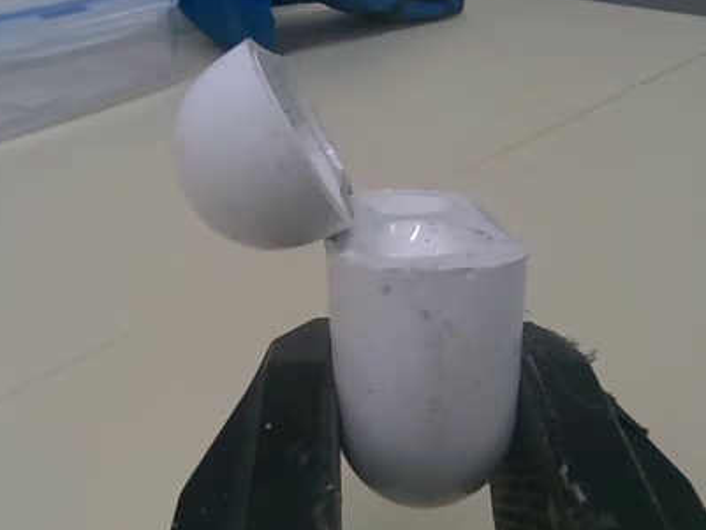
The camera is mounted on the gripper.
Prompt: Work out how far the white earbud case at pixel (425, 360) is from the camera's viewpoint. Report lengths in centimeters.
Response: 6.7 cm

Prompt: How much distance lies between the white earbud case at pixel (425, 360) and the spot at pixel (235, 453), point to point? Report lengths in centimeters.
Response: 2.0 cm

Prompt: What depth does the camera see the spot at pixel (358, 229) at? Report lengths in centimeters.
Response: 7.3 cm

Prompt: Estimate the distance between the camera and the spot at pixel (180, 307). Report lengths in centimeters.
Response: 28.0 cm

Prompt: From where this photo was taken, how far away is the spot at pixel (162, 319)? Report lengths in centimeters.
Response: 27.3 cm

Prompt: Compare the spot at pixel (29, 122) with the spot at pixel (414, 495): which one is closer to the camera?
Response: The spot at pixel (414, 495)

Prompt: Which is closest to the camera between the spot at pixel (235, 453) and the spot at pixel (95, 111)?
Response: The spot at pixel (235, 453)

